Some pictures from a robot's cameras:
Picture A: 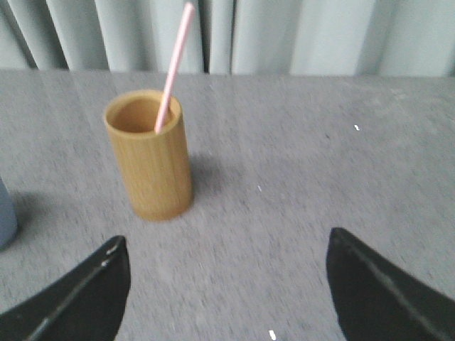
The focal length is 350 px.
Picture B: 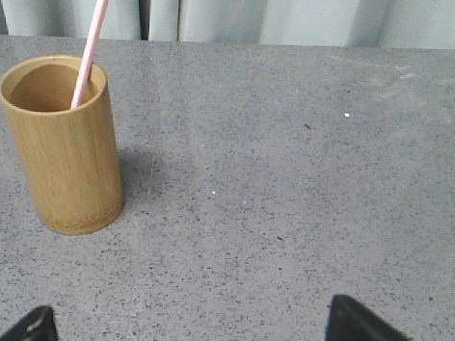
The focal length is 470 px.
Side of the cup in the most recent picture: left.
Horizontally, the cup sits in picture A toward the left.
